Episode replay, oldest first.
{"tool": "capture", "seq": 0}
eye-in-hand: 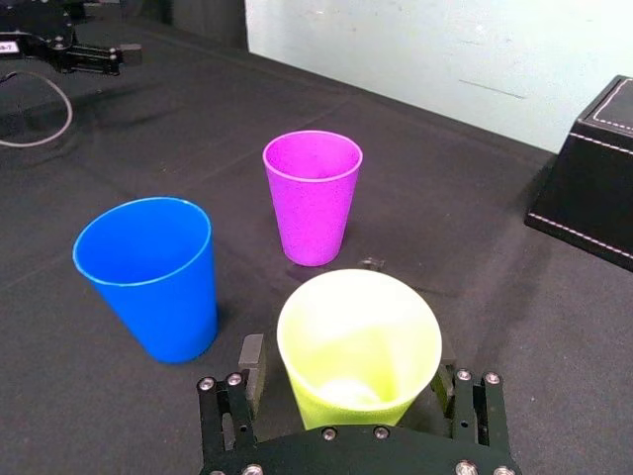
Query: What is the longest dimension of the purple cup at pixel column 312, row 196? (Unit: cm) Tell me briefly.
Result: 9.4cm, roughly.
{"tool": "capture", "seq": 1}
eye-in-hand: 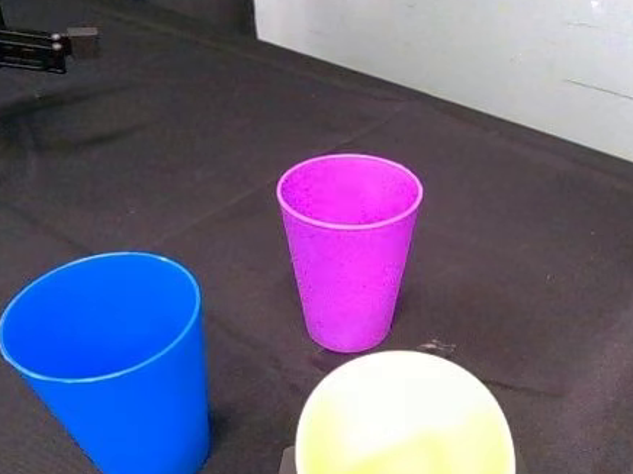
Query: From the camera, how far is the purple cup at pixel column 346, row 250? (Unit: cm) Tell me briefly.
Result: Looks like 23.4cm.
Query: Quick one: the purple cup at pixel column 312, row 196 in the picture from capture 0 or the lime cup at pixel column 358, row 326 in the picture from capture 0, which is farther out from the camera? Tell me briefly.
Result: the purple cup
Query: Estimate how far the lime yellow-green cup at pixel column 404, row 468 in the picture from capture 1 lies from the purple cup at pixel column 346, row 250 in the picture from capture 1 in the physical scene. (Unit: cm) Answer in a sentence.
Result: I get 9.2cm.
